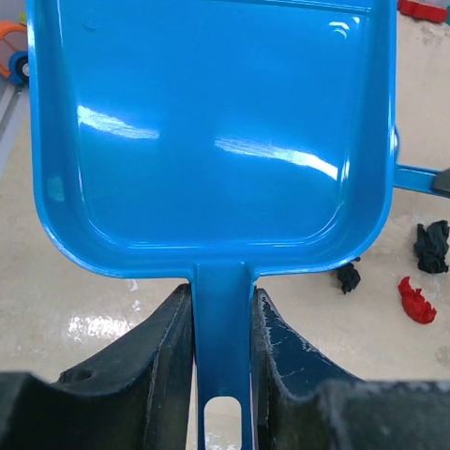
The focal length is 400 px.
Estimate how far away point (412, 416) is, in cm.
3.1
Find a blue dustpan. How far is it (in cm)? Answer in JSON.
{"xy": [214, 140], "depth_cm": 14.6}
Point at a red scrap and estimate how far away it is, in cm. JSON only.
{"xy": [418, 308], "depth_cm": 44.2}
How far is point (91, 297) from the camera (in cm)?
40.5
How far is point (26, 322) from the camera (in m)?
0.39
